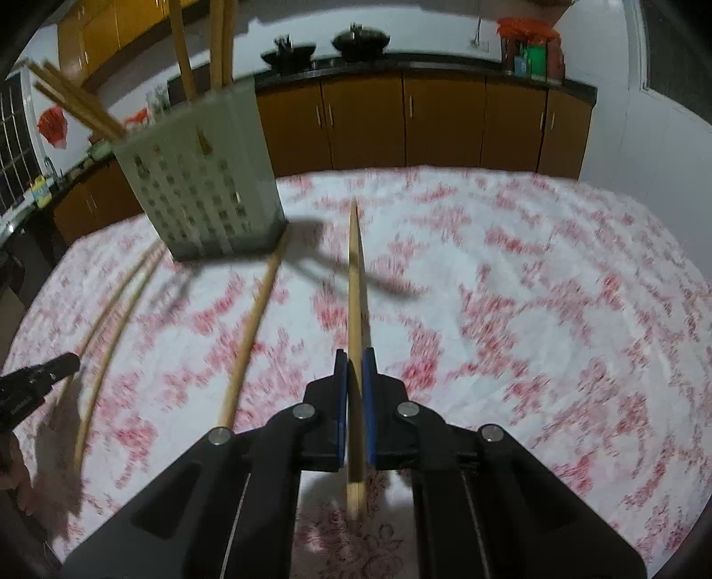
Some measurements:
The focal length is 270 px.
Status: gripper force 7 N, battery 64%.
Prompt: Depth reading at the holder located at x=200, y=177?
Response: 17.4 cm.

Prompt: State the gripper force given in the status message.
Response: The gripper force is 7 N.

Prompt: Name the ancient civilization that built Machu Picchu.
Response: Machu Picchu was built by the Inca civilization.

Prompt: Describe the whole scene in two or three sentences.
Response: A dark gripper holds a thin stick upright over a table covered with a white and red patterned cloth. More sticks lie on the table, and others stand in a pale green perforated container. Behind the table are brown cabinets under a dark counter with cookware on it.

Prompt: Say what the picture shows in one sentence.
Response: The picture shows a gripper holding a slim stick above a patterned tablecloth in a kitchen, with more sticks on the table and in a container.

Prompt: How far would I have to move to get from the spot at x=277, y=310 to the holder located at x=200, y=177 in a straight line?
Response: 12.1 cm.

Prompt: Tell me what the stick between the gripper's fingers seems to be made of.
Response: Wood or bamboo

